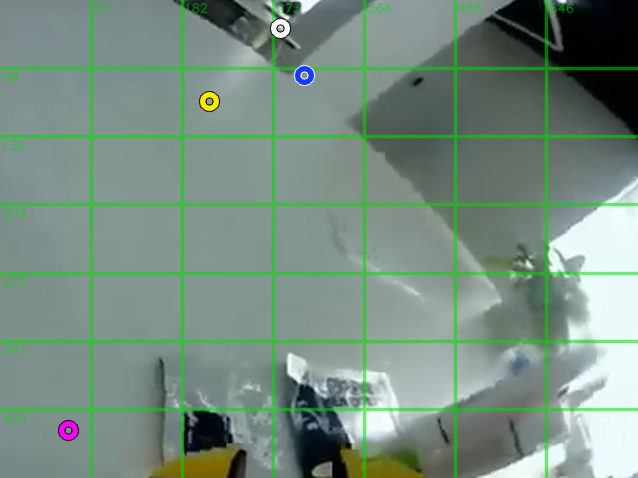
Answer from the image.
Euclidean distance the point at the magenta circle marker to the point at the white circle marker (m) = 2.3
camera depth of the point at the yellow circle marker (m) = 0.3
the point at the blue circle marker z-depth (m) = 2.3
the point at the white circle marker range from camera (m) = 1.9
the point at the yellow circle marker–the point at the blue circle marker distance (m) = 2.2
